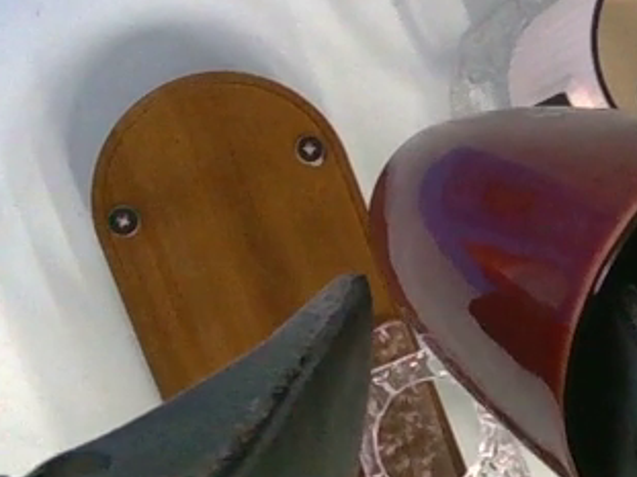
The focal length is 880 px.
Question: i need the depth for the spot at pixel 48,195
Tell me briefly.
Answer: Approximately 378 millimeters.

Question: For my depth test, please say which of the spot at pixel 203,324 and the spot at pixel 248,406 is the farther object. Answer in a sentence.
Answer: The spot at pixel 203,324 is the more distant one.

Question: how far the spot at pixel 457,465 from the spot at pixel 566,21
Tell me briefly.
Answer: Roughly 190 millimeters in a straight line.

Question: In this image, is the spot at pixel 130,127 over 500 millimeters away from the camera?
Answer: Nope

